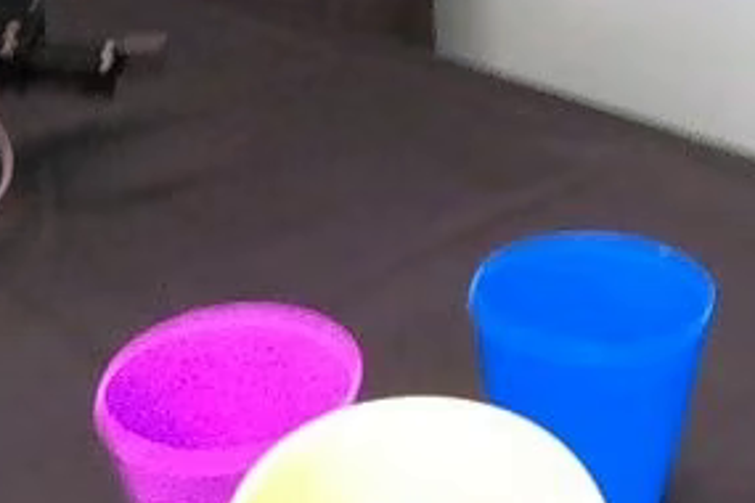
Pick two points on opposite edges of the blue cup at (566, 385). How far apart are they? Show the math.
Real size ≈ 5.4 cm
Edge pixels: (481, 364), (684, 416)
Apparent size = √((684 − 481)² + (416 − 364)²) = 210 px
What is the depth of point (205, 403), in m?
0.284
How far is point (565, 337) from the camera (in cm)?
32.2
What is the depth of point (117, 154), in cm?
59.7
